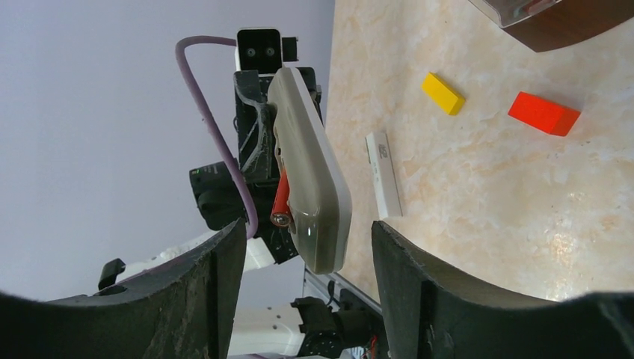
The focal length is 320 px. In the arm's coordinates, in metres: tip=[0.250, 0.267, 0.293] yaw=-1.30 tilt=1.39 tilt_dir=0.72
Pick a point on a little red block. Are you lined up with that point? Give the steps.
Little red block: pixel (542, 114)
Spot straight below the gripper: (308, 226)
Gap right in the image ≈ -0.032 m (measured in the arm's xy plane; from this camera angle, the point appears right of the landing spot)
Gap up in the image ≈ 0.116 m
Image right, in the arm's axes = (cos(yaw), sin(yaw)) = (cos(-1.30), sin(-1.30)) = (0.267, -0.964)
Image up, in the arm's axes = (-sin(yaw), cos(yaw)) = (0.964, 0.267)
Move = gap right * image right + gap up * image up = -0.032 * (0.267, -0.964) + 0.116 * (0.964, 0.267) = (0.103, 0.062) m
Target = tip + move = (0.250, 0.267) + (0.103, 0.062) = (0.353, 0.329) m
Distance to move = sqrt(0.103^2 + 0.062^2) = 0.120 m
Lined up (within 0.02 m)? 0.120 >= 0.02, so no
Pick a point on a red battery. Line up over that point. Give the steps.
Red battery: pixel (280, 213)
Spot straight below the gripper: (308, 226)
Gap right in the image ≈ -0.003 m
Gap up in the image ≈ 0.006 m
Image right, in the arm's axes = (cos(yaw), sin(yaw)) = (cos(-1.30), sin(-1.30)) = (0.267, -0.964)
Image up, in the arm's axes = (-sin(yaw), cos(yaw)) = (0.964, 0.267)
Move = gap right * image right + gap up * image up = -0.003 * (0.267, -0.964) + 0.006 * (0.964, 0.267) = (0.005, 0.004) m
Target = tip + move = (0.250, 0.267) + (0.005, 0.004) = (0.255, 0.271) m
Distance to move = sqrt(0.005^2 + 0.004^2) = 0.006 m
Lined up before the move (within 0.02 m)? 0.006 < 0.02, so yes
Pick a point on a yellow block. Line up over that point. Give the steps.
Yellow block: pixel (445, 96)
Spot straight below the gripper: (308, 226)
Gap right in the image ≈ -0.153 m (measured in the arm's xy plane; from this camera angle, the point appears right of the landing spot)
Gap up in the image ≈ 0.190 m
Image right, in the arm's axes = (cos(yaw), sin(yaw)) = (cos(-1.30), sin(-1.30)) = (0.267, -0.964)
Image up, in the arm's axes = (-sin(yaw), cos(yaw)) = (0.964, 0.267)
Move = gap right * image right + gap up * image up = -0.153 * (0.267, -0.964) + 0.190 * (0.964, 0.267) = (0.142, 0.198) m
Target = tip + move = (0.250, 0.267) + (0.142, 0.198) = (0.392, 0.465) m
Distance to move = sqrt(0.142^2 + 0.198^2) = 0.244 m
Lined up before the move (within 0.02 m)? 0.244 >= 0.02, so no
